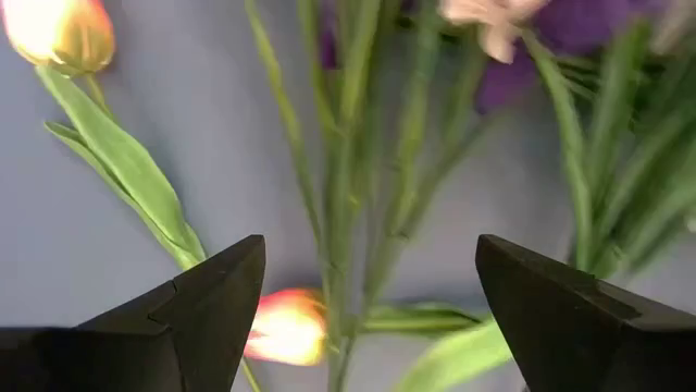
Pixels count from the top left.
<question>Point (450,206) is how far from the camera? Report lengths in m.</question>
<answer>0.174 m.</answer>
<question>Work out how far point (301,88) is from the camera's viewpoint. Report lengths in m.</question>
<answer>0.165 m.</answer>
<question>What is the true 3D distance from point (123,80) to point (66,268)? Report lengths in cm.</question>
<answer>12.7 cm.</answer>
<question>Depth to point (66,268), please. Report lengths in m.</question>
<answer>0.217 m.</answer>
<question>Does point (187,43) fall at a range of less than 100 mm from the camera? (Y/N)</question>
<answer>N.</answer>
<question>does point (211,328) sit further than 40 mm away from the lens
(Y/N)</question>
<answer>Y.</answer>
